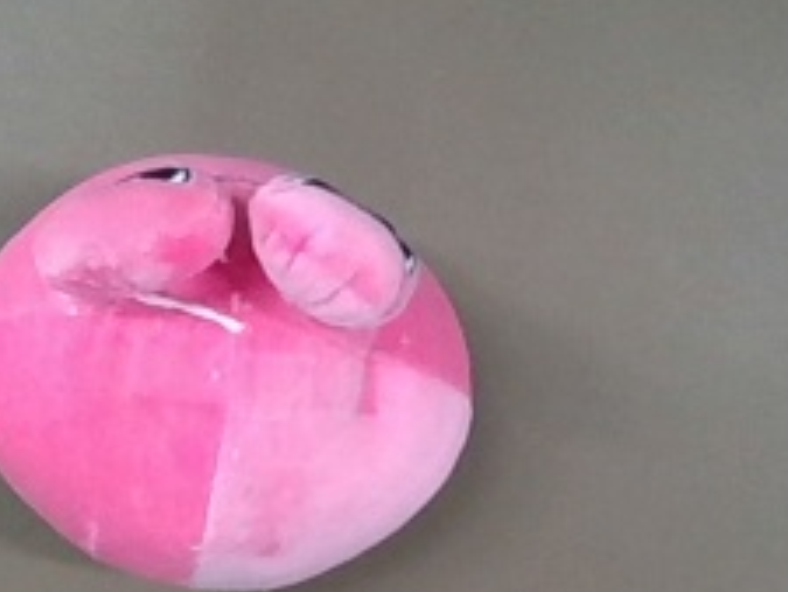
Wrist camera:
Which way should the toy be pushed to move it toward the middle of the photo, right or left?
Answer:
Right
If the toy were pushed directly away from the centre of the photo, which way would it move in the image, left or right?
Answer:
Left
